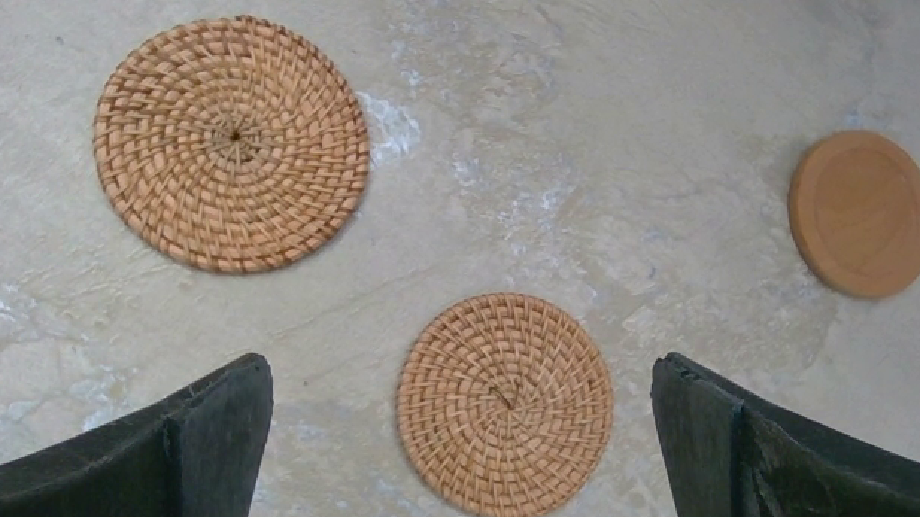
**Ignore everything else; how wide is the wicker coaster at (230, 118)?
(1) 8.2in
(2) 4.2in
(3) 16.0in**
(2) 4.2in

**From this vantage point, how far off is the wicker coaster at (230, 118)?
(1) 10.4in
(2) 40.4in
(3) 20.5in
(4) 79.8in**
(1) 10.4in

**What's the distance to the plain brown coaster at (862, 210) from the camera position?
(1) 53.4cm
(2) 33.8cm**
(2) 33.8cm

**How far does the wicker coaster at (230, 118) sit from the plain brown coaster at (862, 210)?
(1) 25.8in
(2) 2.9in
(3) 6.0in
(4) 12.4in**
(4) 12.4in

